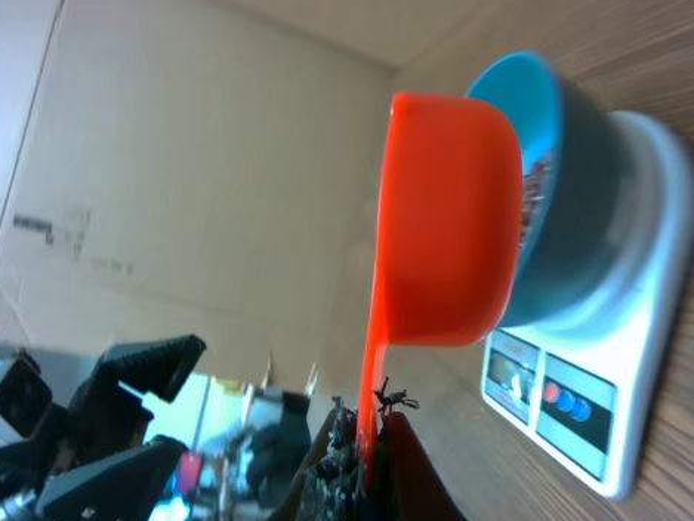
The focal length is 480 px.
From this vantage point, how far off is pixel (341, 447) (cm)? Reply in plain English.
Maybe 7.4 cm.
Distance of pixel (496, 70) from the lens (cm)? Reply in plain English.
It's roughly 29.4 cm from the lens.
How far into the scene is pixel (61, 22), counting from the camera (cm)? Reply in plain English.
About 89.9 cm from the camera.
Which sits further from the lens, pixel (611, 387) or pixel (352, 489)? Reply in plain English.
Farther: pixel (611, 387)
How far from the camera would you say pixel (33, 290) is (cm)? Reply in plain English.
I'd estimate 104.6 cm.
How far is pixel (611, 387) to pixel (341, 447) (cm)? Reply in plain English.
That's roughly 23.1 cm.
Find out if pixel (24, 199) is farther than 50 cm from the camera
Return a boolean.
True
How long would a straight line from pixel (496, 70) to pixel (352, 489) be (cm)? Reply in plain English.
About 29.1 cm.
